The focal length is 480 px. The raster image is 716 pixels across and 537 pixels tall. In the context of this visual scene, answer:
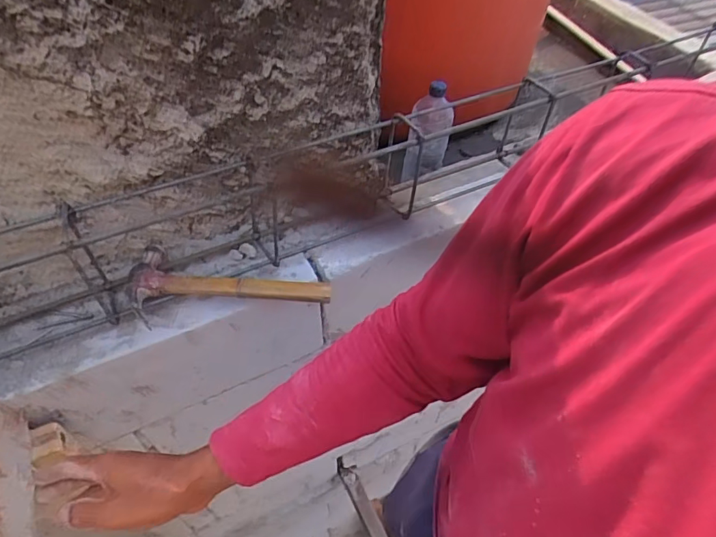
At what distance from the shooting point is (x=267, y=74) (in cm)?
58.8

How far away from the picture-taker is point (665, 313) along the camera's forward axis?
20.8cm

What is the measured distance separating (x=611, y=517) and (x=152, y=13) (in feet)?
1.84

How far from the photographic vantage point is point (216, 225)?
71.6 cm

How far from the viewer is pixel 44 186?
1.838 feet

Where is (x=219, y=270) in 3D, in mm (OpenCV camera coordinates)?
(-201, 3, 696)

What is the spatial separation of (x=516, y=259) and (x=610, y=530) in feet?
0.47

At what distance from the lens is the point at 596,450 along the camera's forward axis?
233mm

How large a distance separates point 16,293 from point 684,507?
72.6 centimetres

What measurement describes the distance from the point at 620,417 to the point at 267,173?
0.57 m

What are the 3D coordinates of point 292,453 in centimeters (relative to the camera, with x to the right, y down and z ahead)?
(-6.1, 17.1, 44.5)

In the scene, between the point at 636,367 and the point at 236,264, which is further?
the point at 236,264

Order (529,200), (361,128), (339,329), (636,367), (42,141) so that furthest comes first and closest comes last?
(339,329), (361,128), (42,141), (529,200), (636,367)

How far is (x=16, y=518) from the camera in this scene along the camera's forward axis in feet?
1.65

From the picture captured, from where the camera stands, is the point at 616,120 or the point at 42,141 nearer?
the point at 616,120

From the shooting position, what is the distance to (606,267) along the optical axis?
9.26 inches

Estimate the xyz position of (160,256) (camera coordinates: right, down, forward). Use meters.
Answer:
(-0.271, -0.016, 0.658)

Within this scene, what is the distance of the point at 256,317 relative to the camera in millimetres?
684

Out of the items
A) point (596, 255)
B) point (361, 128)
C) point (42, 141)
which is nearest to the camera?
point (596, 255)

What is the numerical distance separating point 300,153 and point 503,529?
53.0 cm

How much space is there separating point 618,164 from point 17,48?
517mm

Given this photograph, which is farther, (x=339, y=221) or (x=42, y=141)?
(x=339, y=221)

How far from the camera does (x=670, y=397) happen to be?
0.664ft
